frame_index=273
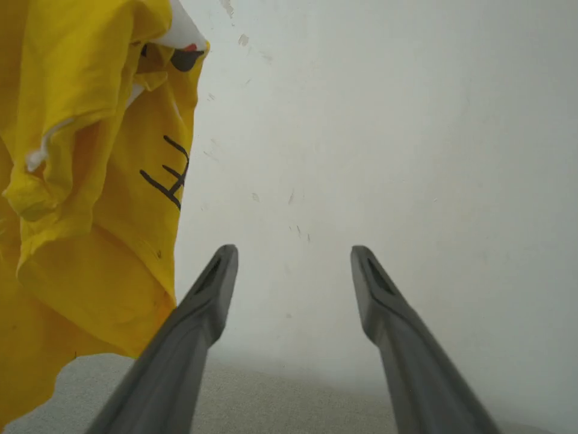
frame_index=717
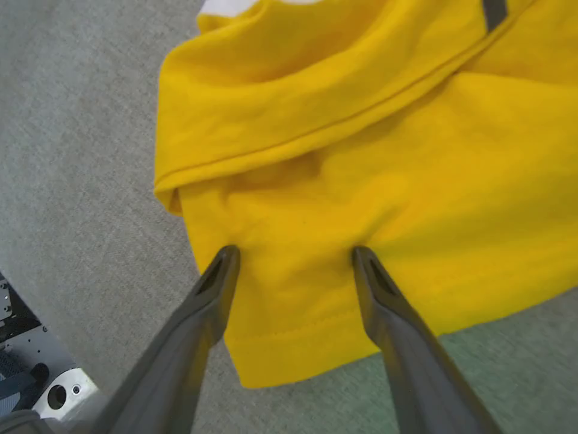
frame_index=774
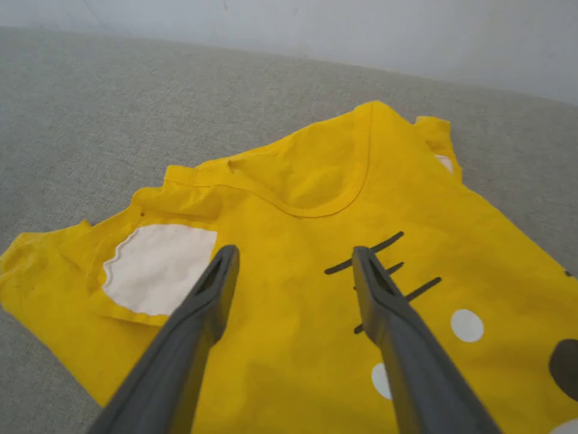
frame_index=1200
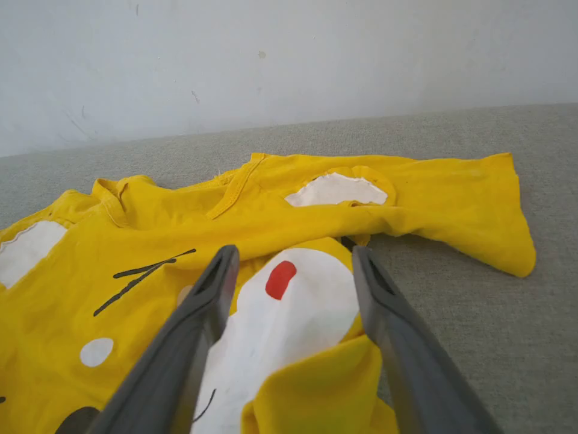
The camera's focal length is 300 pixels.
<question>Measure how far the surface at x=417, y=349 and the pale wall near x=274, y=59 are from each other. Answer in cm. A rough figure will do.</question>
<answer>42 centimeters</answer>
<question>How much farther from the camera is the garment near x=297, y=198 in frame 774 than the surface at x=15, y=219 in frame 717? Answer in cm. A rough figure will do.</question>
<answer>8 centimeters</answer>
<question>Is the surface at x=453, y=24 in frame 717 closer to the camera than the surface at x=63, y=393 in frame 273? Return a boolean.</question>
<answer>True</answer>
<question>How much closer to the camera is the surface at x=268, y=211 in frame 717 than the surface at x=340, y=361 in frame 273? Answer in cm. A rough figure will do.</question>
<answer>41 centimeters</answer>
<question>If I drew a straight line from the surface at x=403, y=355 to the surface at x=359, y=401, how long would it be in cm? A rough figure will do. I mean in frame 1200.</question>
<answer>6 centimeters</answer>
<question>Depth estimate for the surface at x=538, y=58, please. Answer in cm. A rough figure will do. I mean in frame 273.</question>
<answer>37 centimeters</answer>
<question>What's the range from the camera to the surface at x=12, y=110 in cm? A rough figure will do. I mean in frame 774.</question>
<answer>29 centimeters</answer>
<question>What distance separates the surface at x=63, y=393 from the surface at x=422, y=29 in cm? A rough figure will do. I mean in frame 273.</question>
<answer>66 centimeters</answer>
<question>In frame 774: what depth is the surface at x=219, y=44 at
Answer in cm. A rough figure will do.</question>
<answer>48 centimeters</answer>
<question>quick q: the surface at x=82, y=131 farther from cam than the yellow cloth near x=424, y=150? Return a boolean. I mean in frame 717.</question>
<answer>True</answer>
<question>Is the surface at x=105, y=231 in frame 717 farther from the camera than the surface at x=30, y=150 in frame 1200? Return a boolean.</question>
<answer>False</answer>
